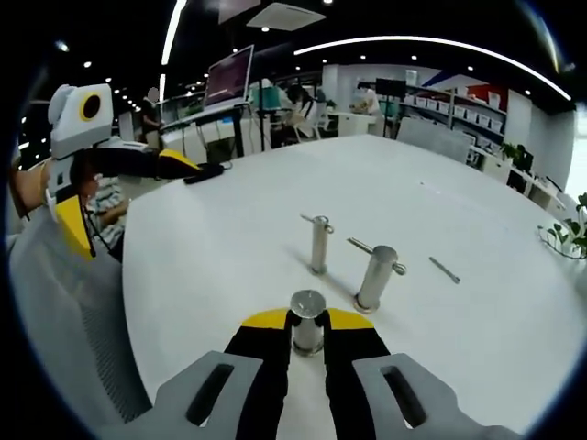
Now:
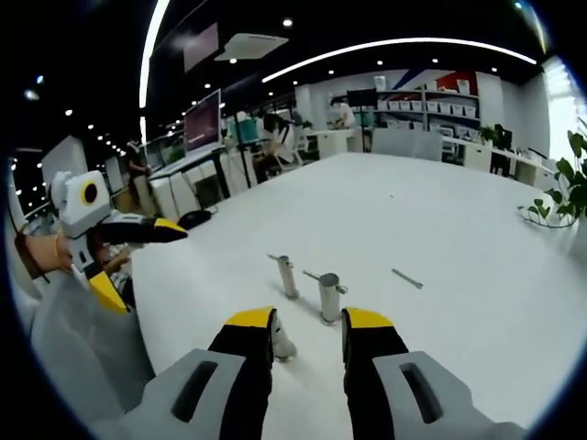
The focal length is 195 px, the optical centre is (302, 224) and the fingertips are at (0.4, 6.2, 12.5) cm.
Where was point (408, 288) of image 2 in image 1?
[445, 281]
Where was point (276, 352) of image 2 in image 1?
[298, 346]
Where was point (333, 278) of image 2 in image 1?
[389, 252]
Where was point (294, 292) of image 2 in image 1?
[322, 267]
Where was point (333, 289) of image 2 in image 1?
[387, 266]
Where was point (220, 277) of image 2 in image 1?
[228, 235]
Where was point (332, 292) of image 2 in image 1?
[384, 271]
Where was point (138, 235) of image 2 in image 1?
[137, 167]
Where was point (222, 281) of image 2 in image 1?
[230, 241]
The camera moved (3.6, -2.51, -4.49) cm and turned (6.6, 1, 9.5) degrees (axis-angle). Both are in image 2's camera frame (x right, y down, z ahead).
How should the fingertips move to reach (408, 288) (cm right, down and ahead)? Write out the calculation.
Same point in image 1: (445, 281)
Lens distortion: too large to triangulate
Estimated depth ≈ 21.7 cm
Right of the camera ≈ 13.9 cm
Down from the camera ≈ 8.4 cm
From the fingertips = (right, down, depth) - fingertips = (13.9, 8.4, 21.7) - (0.4, 6.2, 12.5) = (13.5, 2.2, 9.2) cm
Would closing now pinch that exact spot? no
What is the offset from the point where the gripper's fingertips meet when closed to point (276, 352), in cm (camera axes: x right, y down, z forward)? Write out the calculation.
Same point in image 1: (298, 346)
Lens distortion: too large to triangulate
Estimated depth ≈ 15.8 cm
Right of the camera ≈ -2.5 cm
Down from the camera ≈ 12.4 cm
From the fingertips = (right, down, depth) - fingertips = (-2.5, 12.4, 15.8) - (0.4, 6.2, 12.5) = (-2.9, 6.2, 3.3) cm
Would closing now pinch that exact spot? no
